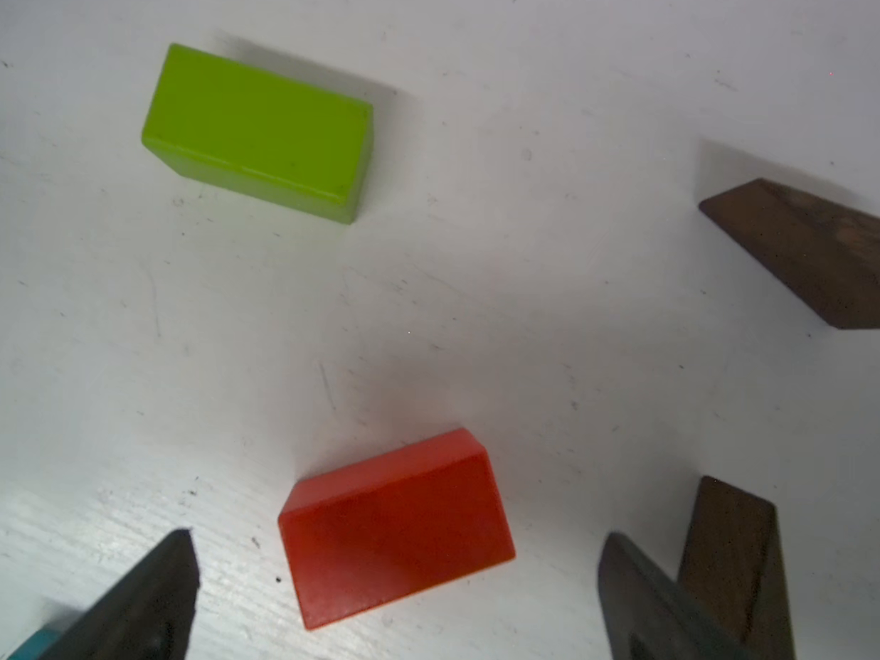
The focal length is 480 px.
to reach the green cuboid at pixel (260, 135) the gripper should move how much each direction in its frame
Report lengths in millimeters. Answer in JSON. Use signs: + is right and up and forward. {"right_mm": -36, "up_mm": 63, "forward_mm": 77}
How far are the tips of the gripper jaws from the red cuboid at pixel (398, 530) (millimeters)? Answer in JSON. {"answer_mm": 36}
